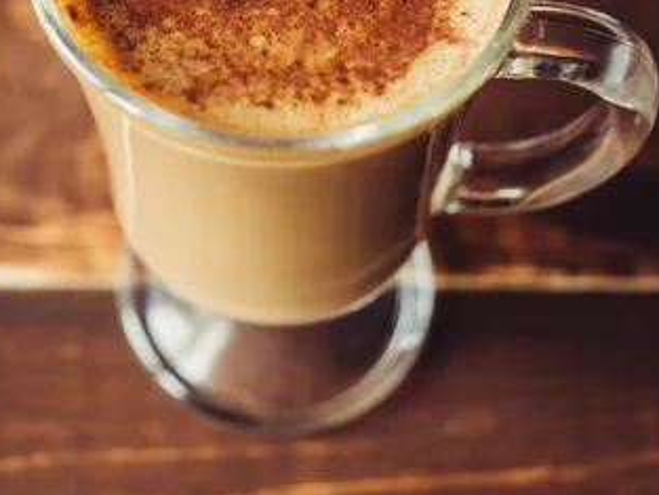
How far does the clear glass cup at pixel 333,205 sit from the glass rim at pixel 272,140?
Roughly 3.0 centimetres

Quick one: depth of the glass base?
Roughly 44.9 centimetres

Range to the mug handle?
Roughly 40.3 centimetres

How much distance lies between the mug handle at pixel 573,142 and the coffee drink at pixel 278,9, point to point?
Roughly 6.8 centimetres

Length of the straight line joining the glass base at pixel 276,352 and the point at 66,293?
Roughly 4.5 centimetres

